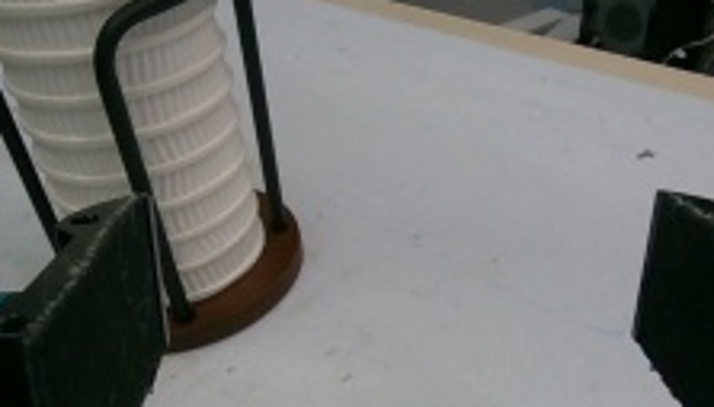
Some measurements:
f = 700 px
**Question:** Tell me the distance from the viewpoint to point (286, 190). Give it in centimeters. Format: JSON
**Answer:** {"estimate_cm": 35.9}

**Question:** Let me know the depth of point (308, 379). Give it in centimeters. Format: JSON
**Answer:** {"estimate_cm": 24.8}

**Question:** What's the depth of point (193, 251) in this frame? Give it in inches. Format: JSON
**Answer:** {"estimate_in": 10.3}

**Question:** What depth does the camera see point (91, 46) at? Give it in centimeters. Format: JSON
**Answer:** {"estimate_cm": 21.6}

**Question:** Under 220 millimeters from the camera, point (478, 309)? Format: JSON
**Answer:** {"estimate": false}

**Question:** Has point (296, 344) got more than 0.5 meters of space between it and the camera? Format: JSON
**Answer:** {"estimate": false}

